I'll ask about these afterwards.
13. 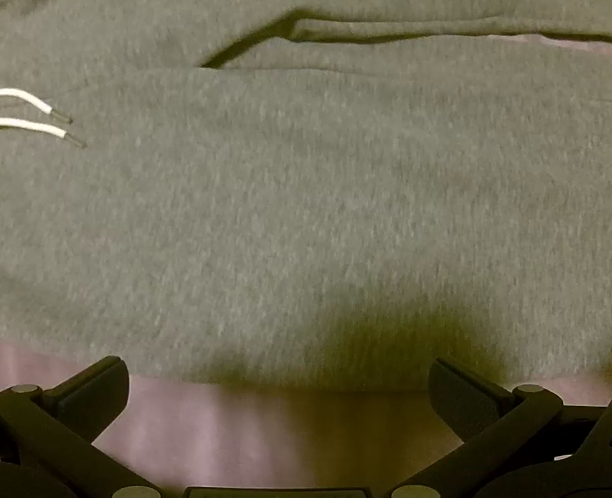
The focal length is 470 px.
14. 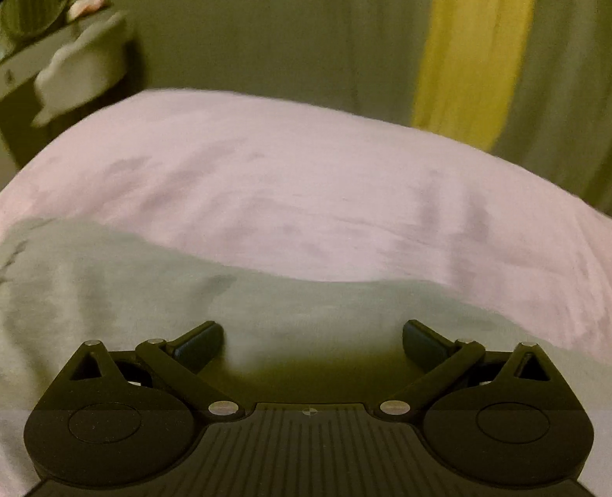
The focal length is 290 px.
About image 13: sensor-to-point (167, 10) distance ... 33.8 cm
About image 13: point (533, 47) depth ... 33.4 cm
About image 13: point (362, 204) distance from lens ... 29.9 cm
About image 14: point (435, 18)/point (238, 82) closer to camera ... Point (435, 18)
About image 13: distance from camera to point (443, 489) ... 6.5 cm
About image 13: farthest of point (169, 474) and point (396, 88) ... Point (396, 88)
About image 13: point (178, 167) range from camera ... 30.6 cm
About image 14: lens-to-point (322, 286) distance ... 16.6 cm
